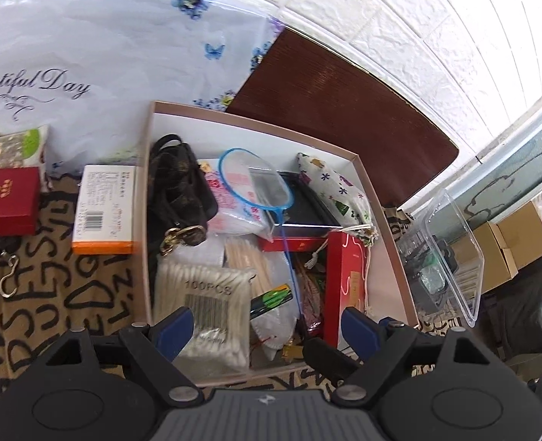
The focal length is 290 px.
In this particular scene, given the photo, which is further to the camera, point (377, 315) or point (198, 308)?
point (377, 315)

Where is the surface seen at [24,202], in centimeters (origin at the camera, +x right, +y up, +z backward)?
(-23.6, 2.3, -19.6)

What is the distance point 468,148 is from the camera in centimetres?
58.9

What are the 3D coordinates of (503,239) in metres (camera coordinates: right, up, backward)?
(1.314, -0.075, -1.203)

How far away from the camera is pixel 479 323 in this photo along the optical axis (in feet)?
5.56

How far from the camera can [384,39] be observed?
29.3 cm

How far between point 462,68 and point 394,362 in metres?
0.51

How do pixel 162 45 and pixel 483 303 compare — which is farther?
pixel 483 303

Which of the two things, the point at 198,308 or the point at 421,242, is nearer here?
the point at 198,308

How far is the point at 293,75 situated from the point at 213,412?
0.31m

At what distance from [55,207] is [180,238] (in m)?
0.19

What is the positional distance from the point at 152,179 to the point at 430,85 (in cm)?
43.7

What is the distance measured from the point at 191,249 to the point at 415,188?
53.0 cm

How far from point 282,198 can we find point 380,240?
151mm

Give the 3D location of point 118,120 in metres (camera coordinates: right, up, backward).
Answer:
(-0.164, 0.112, -0.264)

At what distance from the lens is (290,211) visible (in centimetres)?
32.8

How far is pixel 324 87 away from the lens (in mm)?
308

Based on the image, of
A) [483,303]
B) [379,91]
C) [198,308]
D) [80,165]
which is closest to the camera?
[198,308]

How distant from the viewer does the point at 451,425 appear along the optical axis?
0.04m

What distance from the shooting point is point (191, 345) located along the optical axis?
0.594 ft

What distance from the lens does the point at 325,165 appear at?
1.257 feet

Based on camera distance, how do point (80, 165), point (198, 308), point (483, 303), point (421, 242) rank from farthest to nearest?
point (483, 303) → point (421, 242) → point (80, 165) → point (198, 308)

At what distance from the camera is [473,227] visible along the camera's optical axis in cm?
120.0
